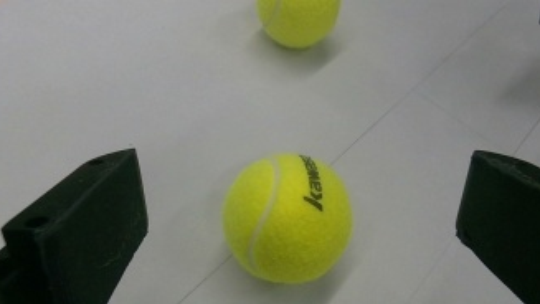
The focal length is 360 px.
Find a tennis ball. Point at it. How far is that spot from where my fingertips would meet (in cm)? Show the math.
Where the fingertips would meet: at (294, 182), depth ≈ 10.8 cm
Tennis ball: at (288, 212), depth ≈ 15.7 cm
Forward = object depth - fingertip depth = 15.7 - 10.8 = 4.9 cm
Right of the fingertips ≈ -0.1 cm
Down from the fingertips ≈ 1.1 cm
Total distance = √(forward² + right² + down²) = √(4.9² + (-0.1)² + 1.1²) = 5.0 cm
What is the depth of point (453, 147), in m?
0.270
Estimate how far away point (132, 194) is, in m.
0.089
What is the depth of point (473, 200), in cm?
8.9
